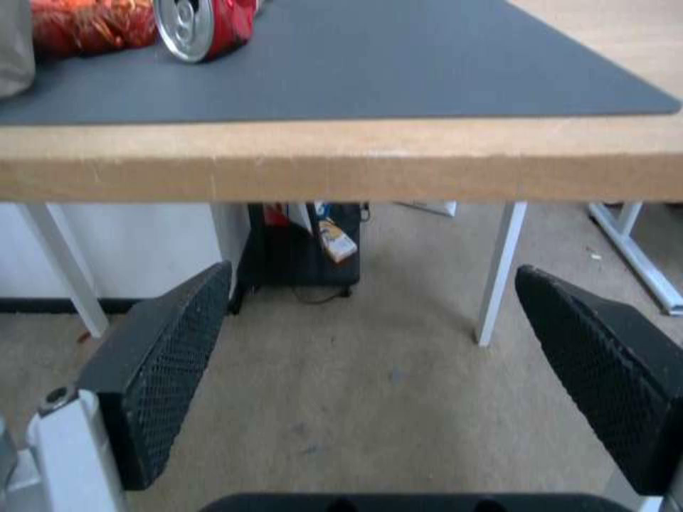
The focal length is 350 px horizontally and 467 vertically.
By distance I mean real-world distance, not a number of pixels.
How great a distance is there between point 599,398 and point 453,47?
0.273 meters

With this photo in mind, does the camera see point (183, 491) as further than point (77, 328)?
No

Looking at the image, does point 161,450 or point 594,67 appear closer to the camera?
point 161,450

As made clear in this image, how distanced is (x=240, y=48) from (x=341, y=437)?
731 mm

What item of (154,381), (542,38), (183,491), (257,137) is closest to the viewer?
(154,381)

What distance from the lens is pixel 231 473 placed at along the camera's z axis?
0.807m

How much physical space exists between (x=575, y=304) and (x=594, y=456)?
94.1cm

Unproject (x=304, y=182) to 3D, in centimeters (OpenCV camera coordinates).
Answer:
(-1.9, -2.9, 17.4)

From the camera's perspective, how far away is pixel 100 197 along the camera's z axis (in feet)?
0.607

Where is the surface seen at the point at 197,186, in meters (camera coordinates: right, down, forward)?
(-0.075, -0.028, 0.178)

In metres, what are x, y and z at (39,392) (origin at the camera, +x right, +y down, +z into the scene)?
(-0.851, 0.280, 0.960)

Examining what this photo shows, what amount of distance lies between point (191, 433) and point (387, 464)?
0.493 metres

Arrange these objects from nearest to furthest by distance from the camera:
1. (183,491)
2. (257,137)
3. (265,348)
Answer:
1. (257,137)
2. (183,491)
3. (265,348)

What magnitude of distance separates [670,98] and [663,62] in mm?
78

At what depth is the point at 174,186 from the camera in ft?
0.588

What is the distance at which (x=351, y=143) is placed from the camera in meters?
0.174

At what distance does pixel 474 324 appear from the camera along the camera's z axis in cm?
107.9

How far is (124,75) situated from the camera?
0.860ft

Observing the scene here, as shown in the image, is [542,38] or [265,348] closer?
[542,38]

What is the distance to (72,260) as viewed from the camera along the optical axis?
97.4 cm

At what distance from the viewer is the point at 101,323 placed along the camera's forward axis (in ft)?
3.556

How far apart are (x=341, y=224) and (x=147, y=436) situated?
1226 millimetres

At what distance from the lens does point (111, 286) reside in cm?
109.2
